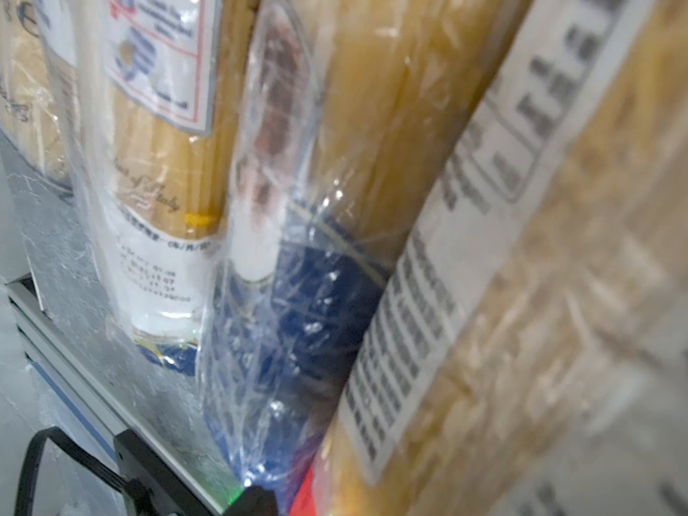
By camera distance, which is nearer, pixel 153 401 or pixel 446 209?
pixel 446 209

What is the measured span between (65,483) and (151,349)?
0.476 metres

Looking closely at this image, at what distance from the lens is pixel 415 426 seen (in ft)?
0.232

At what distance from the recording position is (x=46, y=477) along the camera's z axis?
529 mm

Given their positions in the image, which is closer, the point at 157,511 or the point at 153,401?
the point at 153,401

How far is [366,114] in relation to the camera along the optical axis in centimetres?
7.1

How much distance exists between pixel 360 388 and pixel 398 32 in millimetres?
62

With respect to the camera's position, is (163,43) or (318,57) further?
(163,43)

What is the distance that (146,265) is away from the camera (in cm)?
14.1

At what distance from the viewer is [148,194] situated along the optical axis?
4.84 inches

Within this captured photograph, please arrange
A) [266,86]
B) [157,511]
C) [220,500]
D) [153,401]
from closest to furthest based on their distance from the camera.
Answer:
1. [266,86]
2. [220,500]
3. [153,401]
4. [157,511]

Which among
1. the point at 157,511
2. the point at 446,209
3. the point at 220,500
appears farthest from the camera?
the point at 157,511

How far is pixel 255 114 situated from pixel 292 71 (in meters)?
0.015

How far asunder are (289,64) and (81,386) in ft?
1.261

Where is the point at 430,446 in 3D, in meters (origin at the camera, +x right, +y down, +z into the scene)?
(0.014, 0.029, 0.068)

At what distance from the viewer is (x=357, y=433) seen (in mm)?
88

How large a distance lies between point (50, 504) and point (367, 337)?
602 millimetres

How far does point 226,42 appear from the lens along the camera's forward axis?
9.1 cm

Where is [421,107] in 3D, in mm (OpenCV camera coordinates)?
(13, -22, 67)

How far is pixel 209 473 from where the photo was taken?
257mm

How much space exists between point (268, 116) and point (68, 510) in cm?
61.8

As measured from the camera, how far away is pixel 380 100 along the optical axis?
69mm

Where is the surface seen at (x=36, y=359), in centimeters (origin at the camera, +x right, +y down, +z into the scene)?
(-28.5, 9.1, 47.1)
